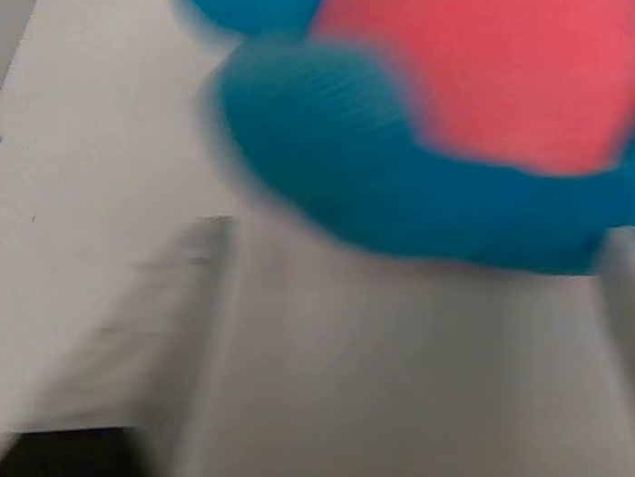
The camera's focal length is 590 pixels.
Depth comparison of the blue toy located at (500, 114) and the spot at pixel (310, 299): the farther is the spot at pixel (310, 299).
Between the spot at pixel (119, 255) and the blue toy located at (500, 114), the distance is 117 mm.
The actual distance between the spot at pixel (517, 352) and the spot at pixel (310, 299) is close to 58 mm.
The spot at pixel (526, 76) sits 136 mm from the camera.
